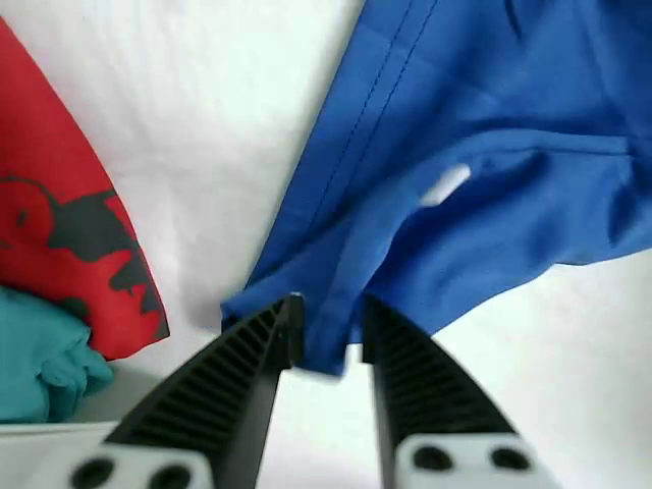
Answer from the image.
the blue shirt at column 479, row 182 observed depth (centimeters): 15.4
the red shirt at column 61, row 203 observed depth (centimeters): 14.4
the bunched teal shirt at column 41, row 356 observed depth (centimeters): 14.9
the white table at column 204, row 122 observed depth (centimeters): 15.4
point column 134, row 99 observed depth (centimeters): 15.1
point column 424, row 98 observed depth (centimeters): 14.9
